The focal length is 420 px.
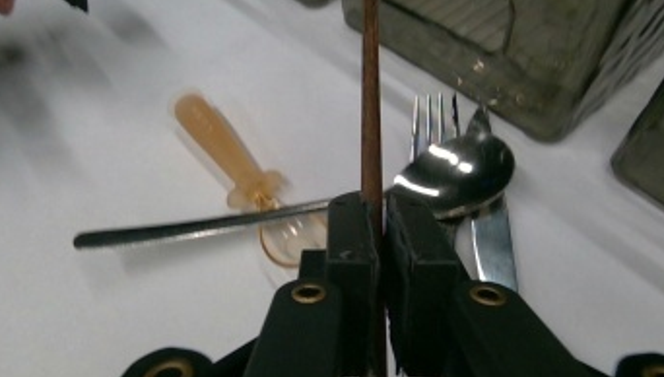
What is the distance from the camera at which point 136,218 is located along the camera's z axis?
0.20 m

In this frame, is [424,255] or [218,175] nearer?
[424,255]

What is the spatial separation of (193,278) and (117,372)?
0.04 metres

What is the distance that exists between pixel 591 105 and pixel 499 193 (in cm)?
6.6

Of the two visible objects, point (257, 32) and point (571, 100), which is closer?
point (571, 100)

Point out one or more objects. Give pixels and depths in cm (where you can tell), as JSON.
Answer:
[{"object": "fork", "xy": [431, 115], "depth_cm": 20.9}, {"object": "chopstick", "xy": [369, 78]}, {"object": "small orange spoon", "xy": [237, 181], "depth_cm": 19.5}, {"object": "shiny spoon", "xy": [449, 175], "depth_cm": 17.1}]

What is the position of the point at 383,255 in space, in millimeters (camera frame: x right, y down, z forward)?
(11, 15, 94)

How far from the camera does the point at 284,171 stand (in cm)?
20.4

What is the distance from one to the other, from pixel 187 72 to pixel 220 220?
0.405ft

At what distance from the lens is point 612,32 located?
0.481ft

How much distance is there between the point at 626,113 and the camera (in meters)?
0.19

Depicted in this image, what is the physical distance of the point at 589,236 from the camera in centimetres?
16.4

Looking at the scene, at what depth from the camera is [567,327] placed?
0.15 meters

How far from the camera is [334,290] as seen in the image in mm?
69

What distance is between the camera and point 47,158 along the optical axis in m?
0.23

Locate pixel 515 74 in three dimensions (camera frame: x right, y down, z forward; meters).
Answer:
(0.079, -0.049, 0.181)

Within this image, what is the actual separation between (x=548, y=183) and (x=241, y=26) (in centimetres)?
21.1
